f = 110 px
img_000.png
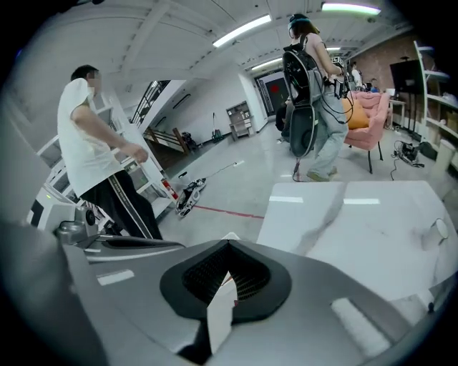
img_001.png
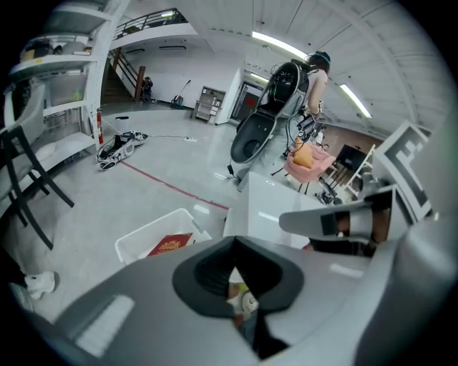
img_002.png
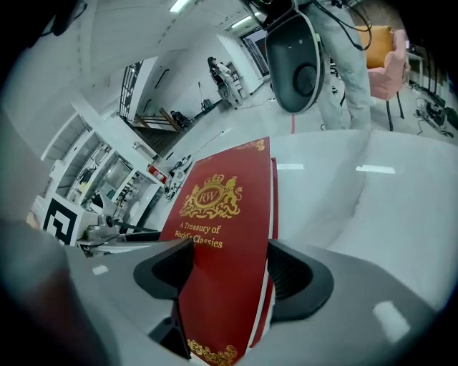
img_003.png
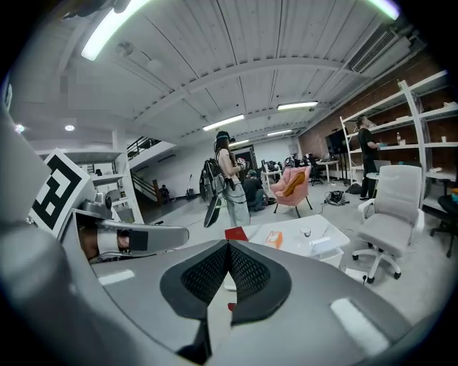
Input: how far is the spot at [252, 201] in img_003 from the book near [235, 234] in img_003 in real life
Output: About 4.9 feet apart.
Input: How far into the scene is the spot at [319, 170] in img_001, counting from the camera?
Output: Close to 4.3 feet.
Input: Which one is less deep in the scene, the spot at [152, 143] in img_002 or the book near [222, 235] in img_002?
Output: That would be the book near [222, 235] in img_002.
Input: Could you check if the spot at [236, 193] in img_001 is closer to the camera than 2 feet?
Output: No
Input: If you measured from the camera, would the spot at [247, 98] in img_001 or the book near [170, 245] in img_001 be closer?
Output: Looks like the book near [170, 245] in img_001.
